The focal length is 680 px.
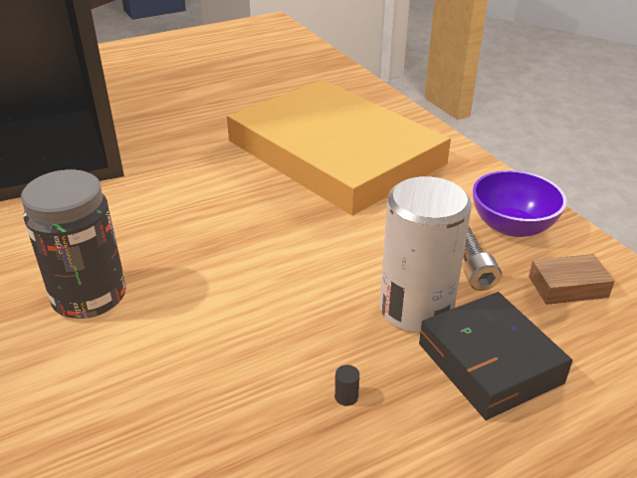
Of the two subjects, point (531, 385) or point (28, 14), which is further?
point (28, 14)

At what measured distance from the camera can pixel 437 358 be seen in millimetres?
551

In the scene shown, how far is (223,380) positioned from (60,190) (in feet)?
0.660

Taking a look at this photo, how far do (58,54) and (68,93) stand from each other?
0.052 meters

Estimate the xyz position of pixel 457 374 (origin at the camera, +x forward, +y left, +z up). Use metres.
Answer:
(0.530, -0.108, -0.106)

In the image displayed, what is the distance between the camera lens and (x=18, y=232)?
700 millimetres

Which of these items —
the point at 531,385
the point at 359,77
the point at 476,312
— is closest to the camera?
the point at 531,385

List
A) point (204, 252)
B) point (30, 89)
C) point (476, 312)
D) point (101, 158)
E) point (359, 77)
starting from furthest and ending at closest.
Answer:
1. point (359, 77)
2. point (30, 89)
3. point (101, 158)
4. point (204, 252)
5. point (476, 312)

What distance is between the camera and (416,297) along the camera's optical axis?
21.89 inches

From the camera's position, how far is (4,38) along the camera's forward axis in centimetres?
80.1

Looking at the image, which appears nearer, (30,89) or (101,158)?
(101,158)

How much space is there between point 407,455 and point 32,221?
1.120 feet

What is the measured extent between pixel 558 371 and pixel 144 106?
2.144 ft

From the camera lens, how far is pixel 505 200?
2.400 feet

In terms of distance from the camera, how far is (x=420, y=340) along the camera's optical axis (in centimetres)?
56.9

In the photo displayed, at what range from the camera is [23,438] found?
49.8 cm

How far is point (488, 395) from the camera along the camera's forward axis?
1.632ft

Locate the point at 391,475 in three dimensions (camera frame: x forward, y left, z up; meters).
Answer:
(0.474, -0.051, -0.165)

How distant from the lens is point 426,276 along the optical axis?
1.777 ft

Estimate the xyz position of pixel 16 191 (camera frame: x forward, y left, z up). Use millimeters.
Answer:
(746, 332, 52)

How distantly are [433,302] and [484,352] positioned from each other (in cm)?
5.9

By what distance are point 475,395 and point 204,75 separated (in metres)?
0.682

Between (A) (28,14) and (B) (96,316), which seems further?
(A) (28,14)
